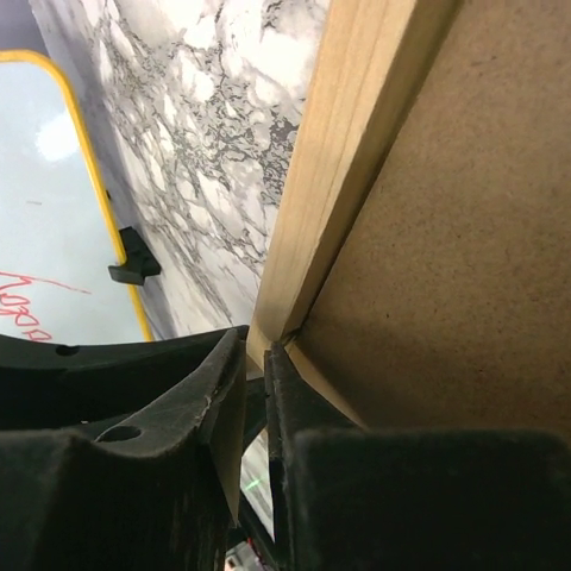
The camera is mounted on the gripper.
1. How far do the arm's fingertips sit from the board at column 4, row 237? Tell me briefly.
It measures 31.4cm.
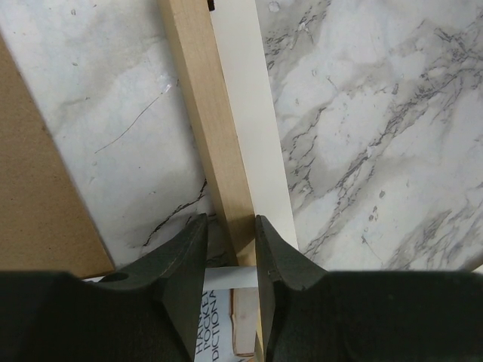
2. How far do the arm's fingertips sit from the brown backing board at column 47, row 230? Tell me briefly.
It measures 7.9cm.
